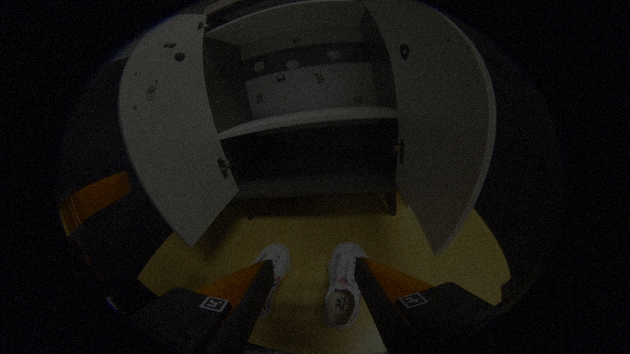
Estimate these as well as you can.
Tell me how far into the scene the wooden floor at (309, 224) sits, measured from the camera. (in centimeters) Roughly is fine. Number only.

49

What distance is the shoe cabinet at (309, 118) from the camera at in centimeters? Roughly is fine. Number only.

36

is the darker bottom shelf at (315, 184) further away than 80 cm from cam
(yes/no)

no

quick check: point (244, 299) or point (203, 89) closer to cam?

point (244, 299)

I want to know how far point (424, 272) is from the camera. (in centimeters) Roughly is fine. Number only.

27

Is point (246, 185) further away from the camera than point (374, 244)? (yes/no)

yes

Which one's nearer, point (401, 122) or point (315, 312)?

point (315, 312)

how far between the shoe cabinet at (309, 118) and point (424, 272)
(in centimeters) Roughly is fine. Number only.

49

